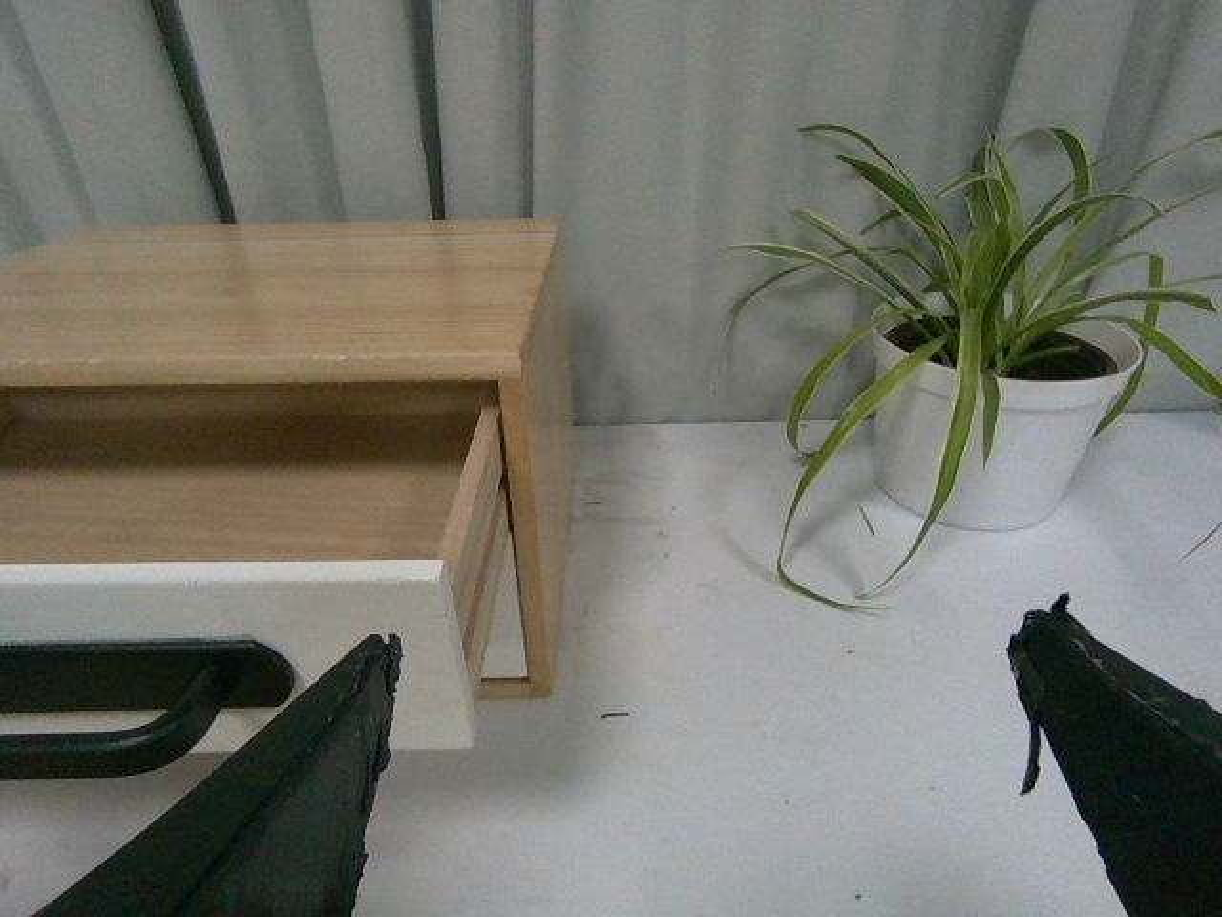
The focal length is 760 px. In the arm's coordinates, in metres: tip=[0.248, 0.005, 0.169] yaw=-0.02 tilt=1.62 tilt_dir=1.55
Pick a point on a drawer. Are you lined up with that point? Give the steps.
Drawer: pixel (302, 520)
Going straight down, the gripper lands: below the image
Offset right in the image ≈ -0.162 m
Offset up in the image ≈ 0.235 m
Image right, in the arm's axes = (cos(yaw), sin(yaw)) = (cos(-0.02), sin(-0.02)) = (1.000, -0.020)
Image up, in the arm's axes = (-sin(yaw), cos(yaw)) = (0.020, 1.000)
Move = offset right * image right + offset up * image up = -0.162 * (1.000, -0.020) + 0.235 * (0.020, 1.000) = (-0.157, 0.238) m
New position = tip + move = (0.248, 0.005) + (-0.157, 0.238) = (0.091, 0.243) m
Length of the move = sqrt((-0.157)^2 + 0.238^2) = 0.285 m
Lined up (within 0.02 m)? 0.285 >= 0.02, so no
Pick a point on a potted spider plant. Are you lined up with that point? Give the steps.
Potted spider plant: pixel (986, 409)
Going straight down, the gripper lands: below the image
Offset right in the image ≈ 0.220 m
Offset up in the image ≈ 0.353 m
Image right, in the arm's axes = (cos(yaw), sin(yaw)) = (cos(-0.02), sin(-0.02)) = (1.000, -0.020)
Image up, in the arm's axes = (-sin(yaw), cos(yaw)) = (0.020, 1.000)
Move = offset right * image right + offset up * image up = 0.220 * (1.000, -0.020) + 0.353 * (0.020, 1.000) = (0.227, 0.349) m
New position = tip + move = (0.248, 0.005) + (0.227, 0.349) = (0.475, 0.354) m
Length of the move = sqrt(0.227^2 + 0.349^2) = 0.416 m
Lined up (within 0.02 m)? 0.416 >= 0.02, so no
